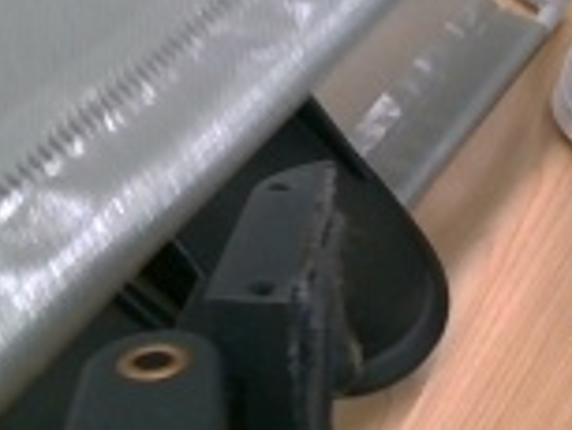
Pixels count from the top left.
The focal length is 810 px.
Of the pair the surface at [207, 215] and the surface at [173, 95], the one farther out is the surface at [207, 215].
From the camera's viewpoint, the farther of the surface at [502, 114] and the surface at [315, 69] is the surface at [502, 114].
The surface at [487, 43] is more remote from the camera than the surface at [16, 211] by 274 mm.
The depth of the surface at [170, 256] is 295 mm.
